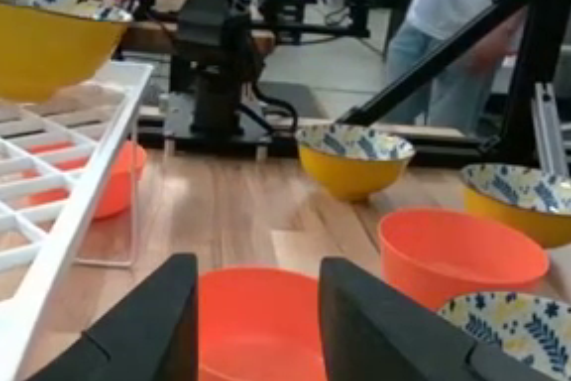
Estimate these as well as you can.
Prompt: To centre the top bowl seen at 28,50 in the frame, would a right or left pan of the camera help?
Response: left

Prompt: If the top bowl seen at 28,50 were shoved to the right across the picture, would it head toward the edge or the middle?
Response: the middle

